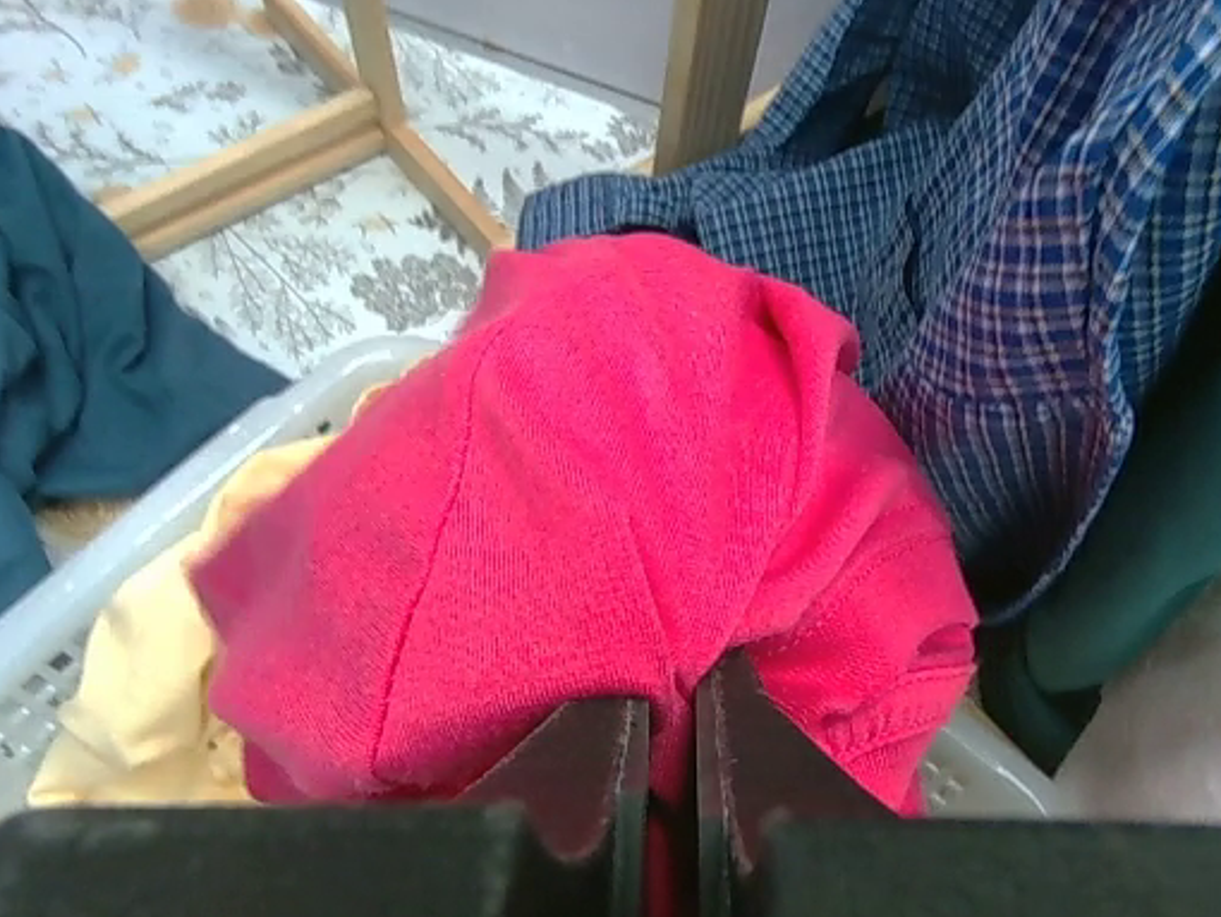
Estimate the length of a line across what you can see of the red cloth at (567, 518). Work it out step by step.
Actual span ≈ 10.7 cm
Opposite edges: (253, 515), (945, 523)
Span in the image = √((945 − 253)² + (523 − 515)²) = 692 px
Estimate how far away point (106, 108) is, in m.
0.548
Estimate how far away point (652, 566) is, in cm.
11.4
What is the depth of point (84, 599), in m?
0.319
